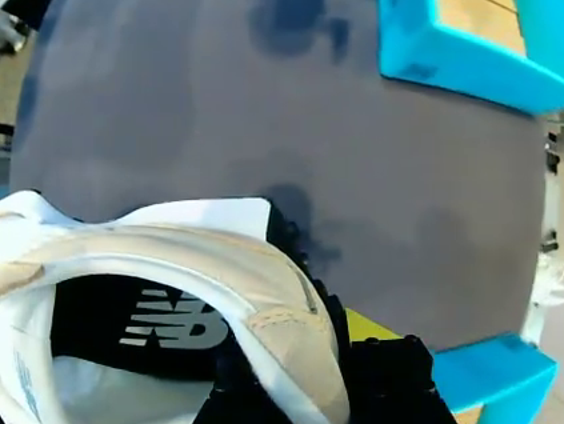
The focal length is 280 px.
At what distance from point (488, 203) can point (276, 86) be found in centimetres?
34.2

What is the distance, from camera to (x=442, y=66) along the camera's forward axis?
0.25 meters

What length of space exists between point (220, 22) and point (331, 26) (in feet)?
0.49

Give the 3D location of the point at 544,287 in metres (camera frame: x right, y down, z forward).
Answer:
(1.321, 0.407, 0.928)

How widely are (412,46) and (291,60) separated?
0.497ft

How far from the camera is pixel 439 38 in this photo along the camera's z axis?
0.19 meters

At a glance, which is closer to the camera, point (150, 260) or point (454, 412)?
point (150, 260)

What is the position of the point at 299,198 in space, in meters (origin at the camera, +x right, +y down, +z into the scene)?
(0.021, -0.017, 0.335)

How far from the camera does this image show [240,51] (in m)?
0.32

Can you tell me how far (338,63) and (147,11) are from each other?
0.30 m

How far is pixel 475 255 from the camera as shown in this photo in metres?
0.34

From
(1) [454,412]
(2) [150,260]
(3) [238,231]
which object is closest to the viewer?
(2) [150,260]

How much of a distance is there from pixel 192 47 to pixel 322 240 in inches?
12.07

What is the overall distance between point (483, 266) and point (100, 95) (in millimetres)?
627

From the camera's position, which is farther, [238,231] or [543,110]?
[543,110]

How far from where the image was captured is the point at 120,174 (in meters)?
0.33

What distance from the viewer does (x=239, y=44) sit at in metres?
0.32

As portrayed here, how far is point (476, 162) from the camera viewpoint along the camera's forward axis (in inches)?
12.83

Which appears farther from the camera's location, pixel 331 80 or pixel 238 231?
pixel 331 80

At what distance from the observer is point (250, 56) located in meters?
0.32

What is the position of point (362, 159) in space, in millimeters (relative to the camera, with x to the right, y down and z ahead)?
(97, -65, 329)

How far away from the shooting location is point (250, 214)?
0.13 meters

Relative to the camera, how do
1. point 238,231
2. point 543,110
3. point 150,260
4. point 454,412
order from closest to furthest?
point 150,260
point 238,231
point 454,412
point 543,110
